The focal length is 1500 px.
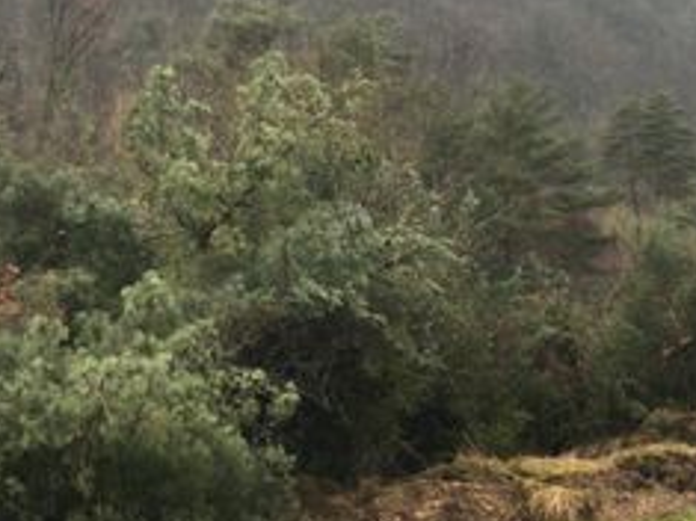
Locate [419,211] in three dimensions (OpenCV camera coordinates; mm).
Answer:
(1409, -958, 29667)

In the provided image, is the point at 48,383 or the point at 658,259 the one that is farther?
the point at 658,259

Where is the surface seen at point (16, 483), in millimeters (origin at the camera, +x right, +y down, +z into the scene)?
(-3647, 2477, 16798)

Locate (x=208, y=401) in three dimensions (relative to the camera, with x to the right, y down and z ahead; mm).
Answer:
(-1757, 1790, 19162)

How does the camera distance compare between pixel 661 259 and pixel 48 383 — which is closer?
pixel 48 383

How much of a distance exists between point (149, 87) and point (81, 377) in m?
11.9

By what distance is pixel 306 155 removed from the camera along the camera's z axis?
26.9m

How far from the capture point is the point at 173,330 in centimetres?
2100

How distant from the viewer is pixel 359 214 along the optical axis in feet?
80.8

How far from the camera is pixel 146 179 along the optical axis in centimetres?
2858

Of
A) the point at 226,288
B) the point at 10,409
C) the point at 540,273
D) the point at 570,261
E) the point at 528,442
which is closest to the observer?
the point at 10,409

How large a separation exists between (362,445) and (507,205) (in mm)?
30499

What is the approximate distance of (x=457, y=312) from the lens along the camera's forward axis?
27.5m

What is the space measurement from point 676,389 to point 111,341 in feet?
50.8

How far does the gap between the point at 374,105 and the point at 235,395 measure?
19.7 meters

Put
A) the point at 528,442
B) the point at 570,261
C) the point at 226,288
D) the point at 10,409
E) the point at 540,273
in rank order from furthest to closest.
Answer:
1. the point at 570,261
2. the point at 540,273
3. the point at 528,442
4. the point at 226,288
5. the point at 10,409

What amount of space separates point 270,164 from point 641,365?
9821 mm

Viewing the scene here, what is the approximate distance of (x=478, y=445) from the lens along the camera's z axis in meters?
27.9

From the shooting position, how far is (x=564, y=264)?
60390 millimetres

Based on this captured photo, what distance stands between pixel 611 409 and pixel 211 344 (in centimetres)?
1184

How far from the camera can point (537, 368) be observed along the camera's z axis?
3037cm

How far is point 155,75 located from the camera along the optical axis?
27.8m

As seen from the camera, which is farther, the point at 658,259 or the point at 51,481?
the point at 658,259
